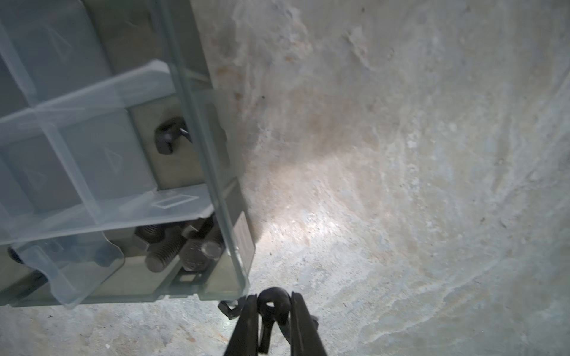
Input: Camera-to-spot at [427, 90] range (mm)?
Output: ~123 mm.
Input: Camera-to-spot at [472, 319] range (mm)?
Output: ~174 mm.
Input: Camera-to-wing nut near [273, 298] range (mm)?
Output: ~95 mm.
Input: Camera-to-spot at [119, 258] range (mm)?
Output: ~207 mm.
Input: Camera-to-spot at [99, 185] range (mm)?
Output: ~128 mm.
Input: Camera-to-spot at [252, 217] range (mm)?
Output: ~173 mm.
Input: What's the range from the camera to the spot at [381, 52] (mm)?
Output: ~120 mm.
Input: Tell me the distance from the viewpoint to the spot at [259, 12]. (in mm)
Output: ~124 mm.
